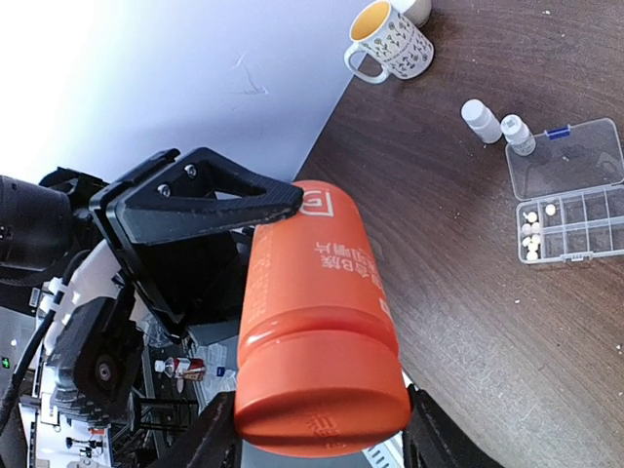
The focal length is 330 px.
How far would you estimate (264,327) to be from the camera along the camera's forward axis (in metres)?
0.089

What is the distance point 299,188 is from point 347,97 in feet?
1.845

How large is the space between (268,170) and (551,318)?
0.628m

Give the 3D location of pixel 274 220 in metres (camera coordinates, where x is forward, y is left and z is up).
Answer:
(0.130, 0.017, 0.004)

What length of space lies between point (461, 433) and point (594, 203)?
1.035 feet

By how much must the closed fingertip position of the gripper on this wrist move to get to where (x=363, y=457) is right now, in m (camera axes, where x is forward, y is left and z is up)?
(0.287, -0.062, -0.257)

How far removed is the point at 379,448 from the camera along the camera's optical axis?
364mm

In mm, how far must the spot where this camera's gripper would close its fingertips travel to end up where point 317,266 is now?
45

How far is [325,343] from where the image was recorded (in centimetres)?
8.1

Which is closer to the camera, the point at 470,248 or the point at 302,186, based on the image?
the point at 302,186

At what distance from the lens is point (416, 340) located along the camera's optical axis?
382 millimetres

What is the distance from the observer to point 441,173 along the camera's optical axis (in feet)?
1.373

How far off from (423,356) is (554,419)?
0.177m

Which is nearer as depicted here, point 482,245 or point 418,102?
point 482,245

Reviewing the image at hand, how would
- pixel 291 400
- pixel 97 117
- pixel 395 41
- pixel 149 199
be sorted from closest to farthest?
pixel 291 400 < pixel 149 199 < pixel 395 41 < pixel 97 117

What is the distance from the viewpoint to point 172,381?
3239mm

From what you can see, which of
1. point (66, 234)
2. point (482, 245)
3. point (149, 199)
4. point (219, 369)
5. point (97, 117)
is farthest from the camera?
point (219, 369)

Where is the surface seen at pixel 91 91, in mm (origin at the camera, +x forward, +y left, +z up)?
(486, 427, 265)

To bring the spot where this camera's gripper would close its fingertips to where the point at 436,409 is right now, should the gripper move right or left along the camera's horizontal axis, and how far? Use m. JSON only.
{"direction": "right", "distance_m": 0.030}

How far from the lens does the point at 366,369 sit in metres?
0.075

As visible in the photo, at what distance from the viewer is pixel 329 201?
0.136 meters

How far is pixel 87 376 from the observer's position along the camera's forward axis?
98mm

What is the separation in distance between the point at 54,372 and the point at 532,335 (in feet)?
1.219

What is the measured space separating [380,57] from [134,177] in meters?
0.445

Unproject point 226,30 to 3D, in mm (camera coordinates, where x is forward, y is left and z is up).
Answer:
(543, 174, 388)

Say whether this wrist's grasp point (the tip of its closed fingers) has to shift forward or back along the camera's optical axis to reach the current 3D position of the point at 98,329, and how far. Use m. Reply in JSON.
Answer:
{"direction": "forward", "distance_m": 0.022}

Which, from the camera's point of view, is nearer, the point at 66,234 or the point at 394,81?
the point at 66,234
